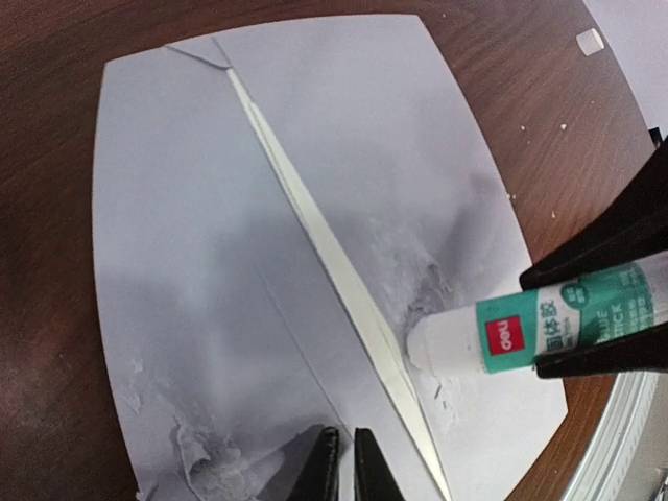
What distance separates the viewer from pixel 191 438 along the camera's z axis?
7.7 centimetres

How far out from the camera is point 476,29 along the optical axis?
0.158 m

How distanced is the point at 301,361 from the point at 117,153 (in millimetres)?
75

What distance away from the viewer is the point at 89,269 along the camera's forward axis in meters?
0.071

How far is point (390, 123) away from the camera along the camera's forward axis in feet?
0.387

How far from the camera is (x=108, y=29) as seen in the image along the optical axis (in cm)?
7.4

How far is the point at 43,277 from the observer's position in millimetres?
65

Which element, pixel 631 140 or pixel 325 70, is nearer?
pixel 325 70

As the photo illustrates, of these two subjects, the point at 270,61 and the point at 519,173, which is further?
the point at 519,173

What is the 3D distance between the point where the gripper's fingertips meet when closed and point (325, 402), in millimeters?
14

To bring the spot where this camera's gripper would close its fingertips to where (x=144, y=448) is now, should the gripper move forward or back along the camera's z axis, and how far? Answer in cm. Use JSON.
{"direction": "back", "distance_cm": 2.2}

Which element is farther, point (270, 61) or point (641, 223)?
point (270, 61)

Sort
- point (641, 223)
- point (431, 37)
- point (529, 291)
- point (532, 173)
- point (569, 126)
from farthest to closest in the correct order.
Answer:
point (569, 126)
point (532, 173)
point (431, 37)
point (529, 291)
point (641, 223)

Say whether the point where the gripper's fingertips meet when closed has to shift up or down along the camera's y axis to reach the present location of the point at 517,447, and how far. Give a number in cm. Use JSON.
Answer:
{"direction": "down", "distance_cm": 3.5}

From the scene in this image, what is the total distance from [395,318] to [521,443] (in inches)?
4.00

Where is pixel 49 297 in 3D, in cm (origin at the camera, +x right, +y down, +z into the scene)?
(-7.2, 0.9, 6.5)

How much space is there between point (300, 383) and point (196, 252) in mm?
45

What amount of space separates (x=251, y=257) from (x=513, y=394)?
0.407ft

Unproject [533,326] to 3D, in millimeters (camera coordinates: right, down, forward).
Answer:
(51, 17, 84)

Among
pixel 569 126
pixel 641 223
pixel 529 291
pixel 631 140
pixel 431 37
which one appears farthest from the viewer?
pixel 631 140

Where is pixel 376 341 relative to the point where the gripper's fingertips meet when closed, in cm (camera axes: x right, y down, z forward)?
(0.9, -2.8, 1.2)

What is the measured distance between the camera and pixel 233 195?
0.294 ft

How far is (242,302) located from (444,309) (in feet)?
0.225

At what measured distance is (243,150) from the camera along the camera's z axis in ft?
0.302

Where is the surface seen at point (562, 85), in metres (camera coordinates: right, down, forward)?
(0.164, -0.132, 0.206)

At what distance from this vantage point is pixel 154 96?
8.1 centimetres

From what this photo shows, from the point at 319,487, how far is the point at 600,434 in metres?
0.245
